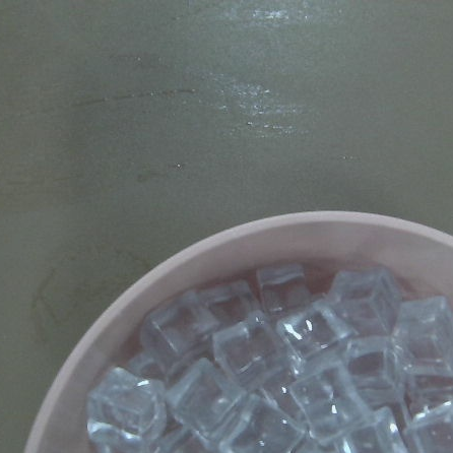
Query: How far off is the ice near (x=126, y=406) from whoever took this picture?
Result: 7 inches
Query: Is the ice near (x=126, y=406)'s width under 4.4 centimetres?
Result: yes
